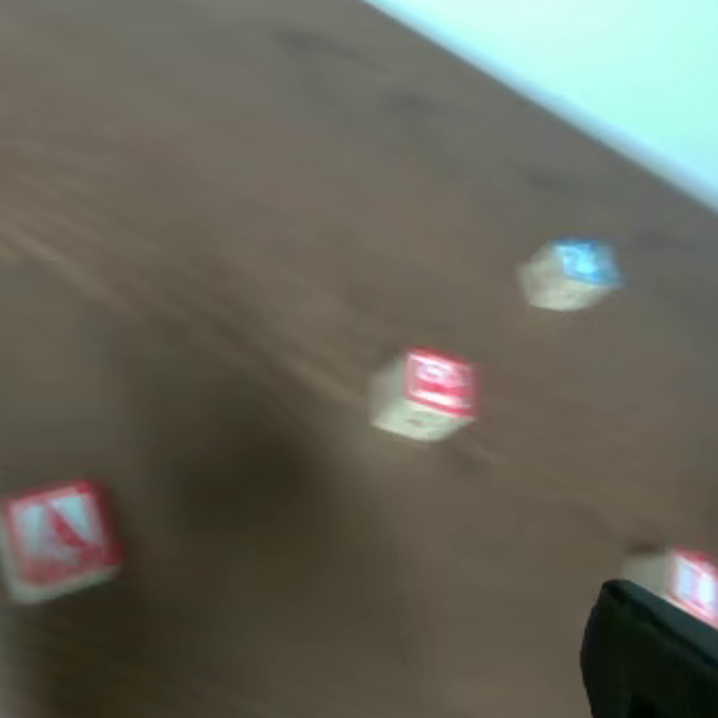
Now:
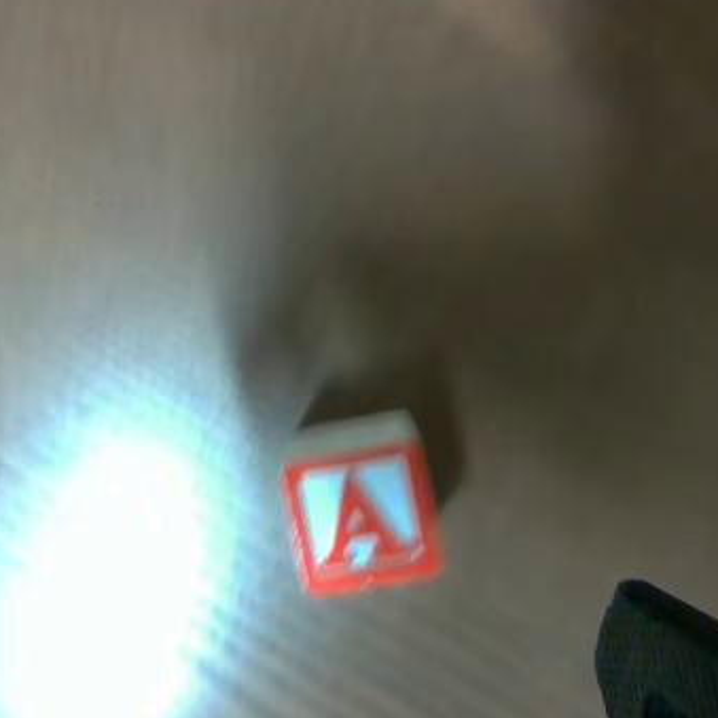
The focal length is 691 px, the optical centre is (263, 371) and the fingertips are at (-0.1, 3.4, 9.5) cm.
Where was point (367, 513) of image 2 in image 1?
[66, 529]
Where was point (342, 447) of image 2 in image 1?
[43, 494]
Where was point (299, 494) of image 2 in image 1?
[17, 518]
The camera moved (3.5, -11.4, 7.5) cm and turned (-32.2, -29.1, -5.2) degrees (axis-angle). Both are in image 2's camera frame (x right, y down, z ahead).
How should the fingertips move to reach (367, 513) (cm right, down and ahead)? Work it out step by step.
Same point in image 1: (66, 529)
Lens distortion: small
Without the rotation = (66, 529) rotated by (32.2, 29.1, 5.2) degrees = (439, 118)
Shift in y = 118 - 513 = -395 px
Pixels from centre = 118 - 371 = -253 px
Depth = (focal length · move down - pixels from centre · move ahead) / shift = (691 · (-11.4) - (-253) · 7.5) / (-395) = (-7877.4 - (-1897.5)) / (-395) = -5979.9 / (-395) = 15.1 cm
Right of the camera = (x - centre x) · depth / focal length = (367 - 263) · 15.1 / 691 = 2.3 cm
Down from the camera = (y - centre y) · depth / focal length = (513 - 371) · 15.1 / 691 = 3.1 cm
Offset = (right, down, depth) - fingertips = (2.3, 3.1, 15.1) - (-0.1, 3.4, 9.5) = (2.4, -0.3, 5.6) cm
Between the fingers? no
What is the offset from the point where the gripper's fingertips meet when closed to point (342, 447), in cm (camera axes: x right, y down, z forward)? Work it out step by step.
Same point in image 1: (43, 494)
Lens distortion: small
Without the rotation = (43, 494) rotated by (32.2, 29.1, 5.2) degrees = (418, 79)
Shift in y = 79 - 447 = -368 px
Pixels from centre = 79 - 371 = -292 px
Depth = (focal length · move down - pixels from centre · move ahead) / shift = (691 · (-11.4) - (-292) · 7.5) / (-368) = (-7877.4 - (-2190)) / (-368) = -5687.4 / (-368) = 15.5 cm
Right of the camera = (x - centre x) · depth / focal length = (342 - 263) · 15.5 / 691 = 1.8 cm
Down from the camera = (y - centre y) · depth / focal length = (447 - 371) · 15.5 / 691 = 1.7 cm
Offset = (right, down, depth) - fingertips = (1.8, 1.7, 15.5) - (-0.1, 3.4, 9.5) = (1.9, -1.7, 6.0) cm
Between the fingers? no
